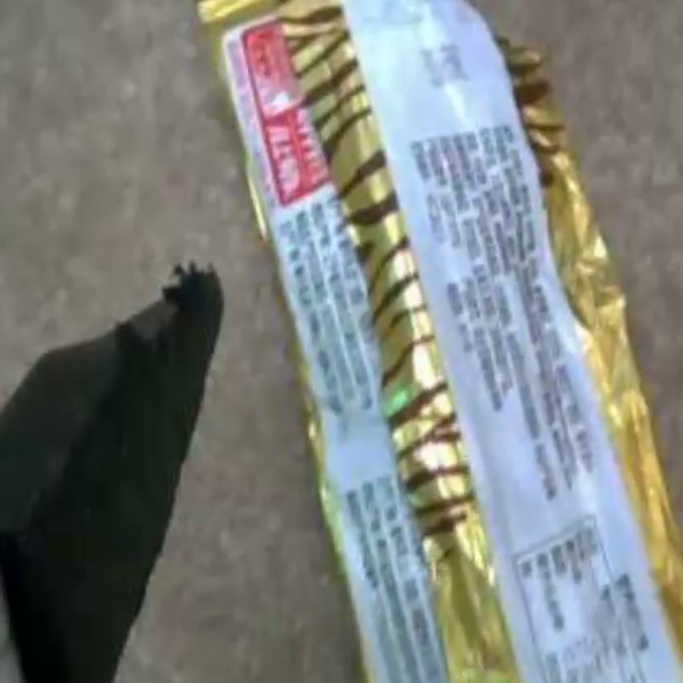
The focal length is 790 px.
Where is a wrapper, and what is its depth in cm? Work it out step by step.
Location: (495, 503)
Edge pixels: (307, 411), (627, 333)
Span in the image = √((627 - 307)² + (411 - 333)²) = 329 px
Actual span ≈ 6.9 cm
Distance = focal length × actual span / span in the image = 790 × 6.9 / 329 = 16.6 cm
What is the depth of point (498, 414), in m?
0.15
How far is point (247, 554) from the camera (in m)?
0.15
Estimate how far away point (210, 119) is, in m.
0.17
